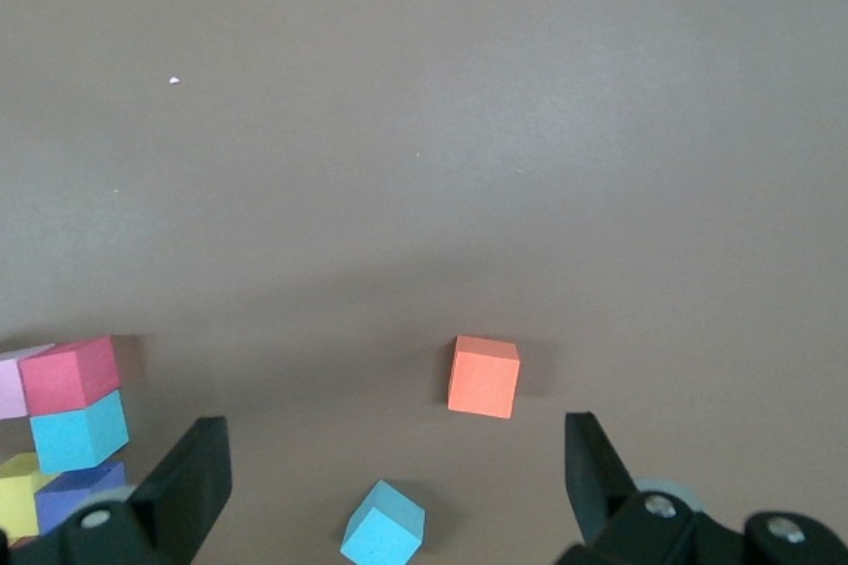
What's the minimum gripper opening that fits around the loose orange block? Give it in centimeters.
6.5
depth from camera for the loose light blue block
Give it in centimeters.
56.5
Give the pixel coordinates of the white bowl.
no white bowl in this image
